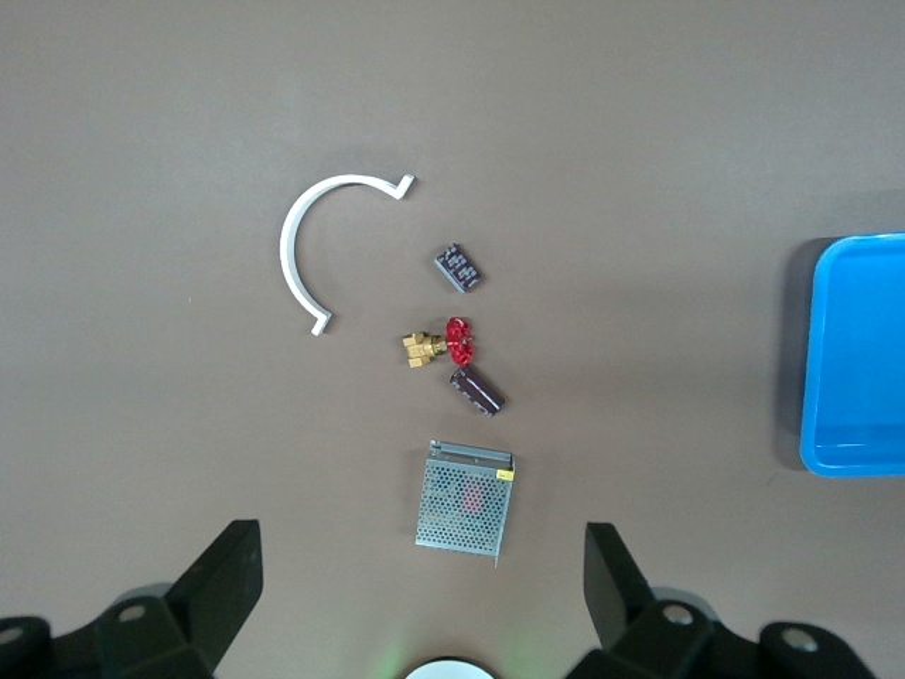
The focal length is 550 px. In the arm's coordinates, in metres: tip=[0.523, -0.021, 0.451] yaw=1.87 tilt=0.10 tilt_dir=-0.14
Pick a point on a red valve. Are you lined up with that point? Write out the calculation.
Red valve: pixel (460, 343)
Spot straight below the gripper: (464, 330)
Gap right in the image: about -0.004 m
Gap up in the image: about -0.011 m
Image right, in the arm's axes = (cos(yaw), sin(yaw)) = (cos(1.87), sin(1.87)) = (-0.295, 0.956)
Image up, in the arm's axes = (-sin(yaw), cos(yaw)) = (-0.956, -0.295)
Move = gap right * image right + gap up * image up = -0.004 * (-0.295, 0.956) + (-0.011) * (-0.956, -0.295) = (0.012, -0.001) m
New position = tip + move = (0.523, -0.021) + (0.012, -0.001) = (0.535, -0.022) m
Distance to move = sqrt(0.012^2 + (-0.001)^2) = 0.012 m
Lined up (within 0.02 m)? 0.012 < 0.02, so yes
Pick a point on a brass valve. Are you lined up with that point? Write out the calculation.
Brass valve: pixel (422, 347)
Spot straight below the gripper: (464, 330)
Gap right in the image: about -0.048 m
Gap up in the image: about -0.019 m
Image right, in the arm's axes = (cos(yaw), sin(yaw)) = (cos(1.87), sin(1.87)) = (-0.295, 0.956)
Image up, in the arm's axes = (-sin(yaw), cos(yaw)) = (-0.956, -0.295)
Move = gap right * image right + gap up * image up = -0.048 * (-0.295, 0.956) + (-0.019) * (-0.956, -0.295) = (0.032, -0.040) m
New position = tip + move = (0.523, -0.021) + (0.032, -0.040) = (0.555, -0.061) m
Distance to move = sqrt(0.032^2 + (-0.040)^2) = 0.051 m
Lined up (within 0.02 m)? 0.051 >= 0.02, so no
